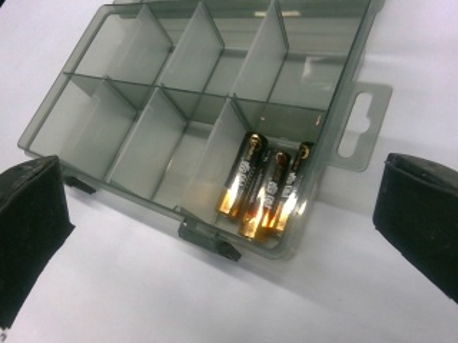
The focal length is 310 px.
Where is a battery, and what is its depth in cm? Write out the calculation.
Position in the image: (238, 183)
Edges: (227, 214), (257, 134)
Apparent span = sqrt((257 - 227)**2 + (214 - 134)**2) = 85 px
Real span ~ 4.8 cm
Distance = focal length * real span / apparent span = 310 * 4.8 / 85 = 17.5 cm
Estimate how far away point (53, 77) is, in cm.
32.0
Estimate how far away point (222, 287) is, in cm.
16.3
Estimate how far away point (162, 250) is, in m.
0.186
